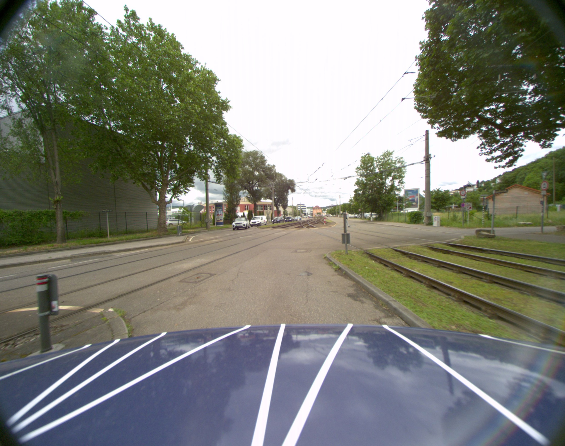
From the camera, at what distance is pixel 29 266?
805 cm

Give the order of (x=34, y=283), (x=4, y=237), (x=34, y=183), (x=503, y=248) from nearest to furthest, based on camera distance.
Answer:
(x=34, y=283) < (x=503, y=248) < (x=4, y=237) < (x=34, y=183)

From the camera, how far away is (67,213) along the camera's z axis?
17595mm

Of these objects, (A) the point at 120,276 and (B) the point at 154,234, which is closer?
(A) the point at 120,276

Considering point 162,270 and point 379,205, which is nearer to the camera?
point 162,270

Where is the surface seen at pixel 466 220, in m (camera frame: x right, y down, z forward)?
(18.68, -0.49, 20.24)

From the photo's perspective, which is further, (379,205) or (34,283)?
(379,205)

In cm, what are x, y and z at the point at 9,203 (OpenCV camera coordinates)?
(-2267, -182, 1639)

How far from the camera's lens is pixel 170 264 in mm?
7593

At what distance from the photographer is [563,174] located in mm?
67465

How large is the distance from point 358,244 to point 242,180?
3507 cm

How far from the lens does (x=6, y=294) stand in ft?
16.1

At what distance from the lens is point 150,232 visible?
2195 cm

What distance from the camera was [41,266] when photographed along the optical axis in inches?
320

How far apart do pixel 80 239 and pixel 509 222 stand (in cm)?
3945

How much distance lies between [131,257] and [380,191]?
4130 centimetres

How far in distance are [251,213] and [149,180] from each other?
3080 cm

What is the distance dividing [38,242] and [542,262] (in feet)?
94.2

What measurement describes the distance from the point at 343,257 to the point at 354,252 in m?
1.28

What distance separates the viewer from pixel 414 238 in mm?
11059

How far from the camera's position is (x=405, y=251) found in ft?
26.0

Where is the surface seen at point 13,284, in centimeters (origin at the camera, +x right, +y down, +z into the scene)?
(-777, 170, 571)

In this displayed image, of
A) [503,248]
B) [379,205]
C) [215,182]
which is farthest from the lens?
[379,205]
